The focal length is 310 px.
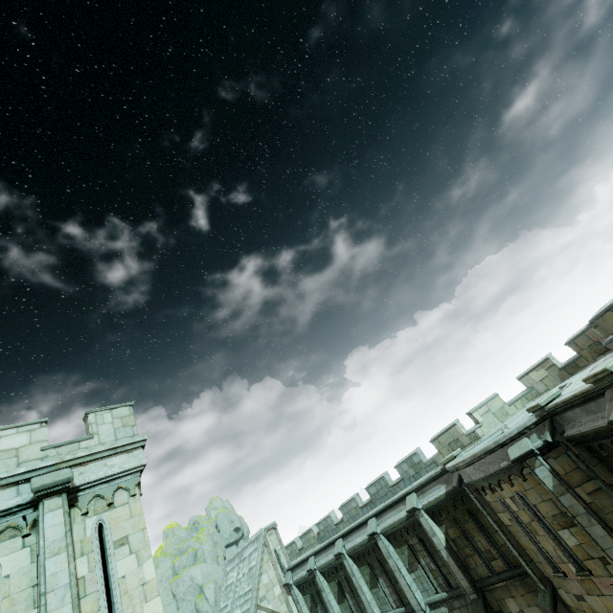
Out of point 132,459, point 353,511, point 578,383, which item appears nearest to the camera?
point 132,459

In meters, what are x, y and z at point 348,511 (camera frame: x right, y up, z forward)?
(3.33, -16.43, 24.52)

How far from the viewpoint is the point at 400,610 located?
56.1ft

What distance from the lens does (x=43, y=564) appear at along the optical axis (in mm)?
6414

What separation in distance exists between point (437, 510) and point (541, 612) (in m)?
4.81

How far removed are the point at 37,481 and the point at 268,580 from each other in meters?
23.8

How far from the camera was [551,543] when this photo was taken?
34.2ft

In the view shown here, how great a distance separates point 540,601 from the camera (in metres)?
11.4

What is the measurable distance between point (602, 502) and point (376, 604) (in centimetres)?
1577

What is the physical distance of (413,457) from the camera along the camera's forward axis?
2055 centimetres

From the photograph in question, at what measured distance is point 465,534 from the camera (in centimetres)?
1494

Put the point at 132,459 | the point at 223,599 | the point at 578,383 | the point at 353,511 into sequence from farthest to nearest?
the point at 223,599
the point at 353,511
the point at 578,383
the point at 132,459

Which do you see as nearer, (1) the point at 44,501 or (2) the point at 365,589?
(1) the point at 44,501

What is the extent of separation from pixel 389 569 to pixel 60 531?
59.7ft

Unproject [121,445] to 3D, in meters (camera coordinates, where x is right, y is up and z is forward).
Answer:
(-5.25, -3.95, 8.68)

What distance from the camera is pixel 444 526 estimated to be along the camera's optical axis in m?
15.6

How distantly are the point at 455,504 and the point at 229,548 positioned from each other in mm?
50732

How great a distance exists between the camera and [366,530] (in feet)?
62.0

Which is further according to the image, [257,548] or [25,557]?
[257,548]

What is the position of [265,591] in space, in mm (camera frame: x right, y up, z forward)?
(-3048, -21339, 22953)

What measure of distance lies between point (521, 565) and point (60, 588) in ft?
54.7

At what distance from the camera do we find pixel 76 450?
8.20 metres

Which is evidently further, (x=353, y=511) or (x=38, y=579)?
(x=353, y=511)
